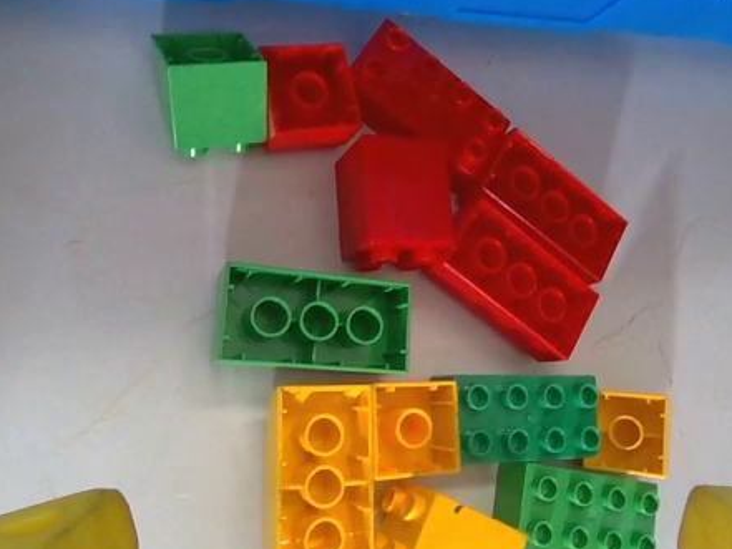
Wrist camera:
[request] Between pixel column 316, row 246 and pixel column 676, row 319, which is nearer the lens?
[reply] It looks like pixel column 316, row 246 is nearer.
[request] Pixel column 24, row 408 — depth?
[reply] Somewhere near 20.1 cm.
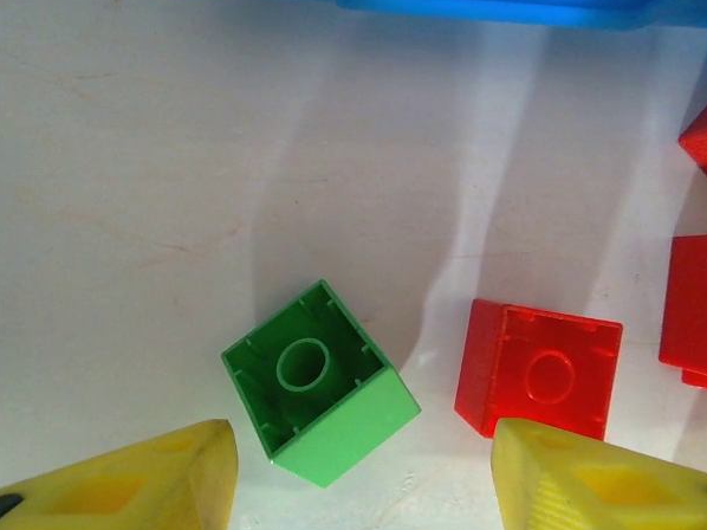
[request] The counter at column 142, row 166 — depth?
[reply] Somewhere near 11.9 cm.
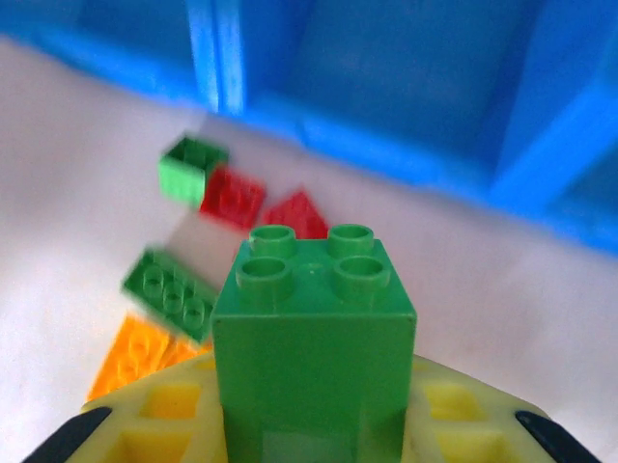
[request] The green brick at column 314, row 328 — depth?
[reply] Somewhere near 6.1 cm.
